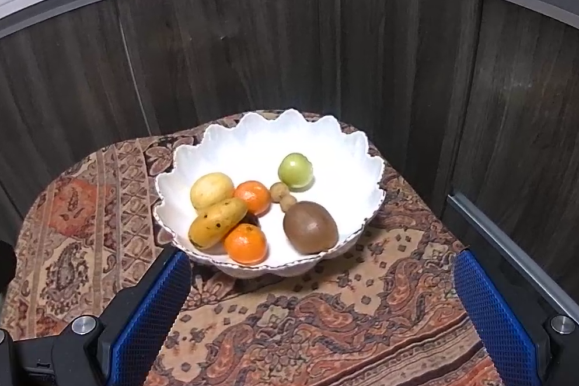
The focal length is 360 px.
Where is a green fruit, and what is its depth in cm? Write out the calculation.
Pixel: (297, 170)
Endpoints: (296, 153), (296, 191)
Size in the image = 191 - 153 = 38 px
Actual size ≈ 5.0 cm
Distance from the camera = focal length * actual size / size in the image = 360 * 5.0 / 38 = 47.4 cm
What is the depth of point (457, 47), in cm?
45.5
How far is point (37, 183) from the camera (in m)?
0.61
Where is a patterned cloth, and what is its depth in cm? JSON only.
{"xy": [317, 360], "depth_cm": 30.1}
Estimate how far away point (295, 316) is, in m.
0.34
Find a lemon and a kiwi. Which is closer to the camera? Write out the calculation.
Lemon: at (210, 190), depth ≈ 42.4 cm
Kiwi: at (310, 226), depth ≈ 37.8 cm
Comparison: 37.8 < 42.4
Closer: kiwi
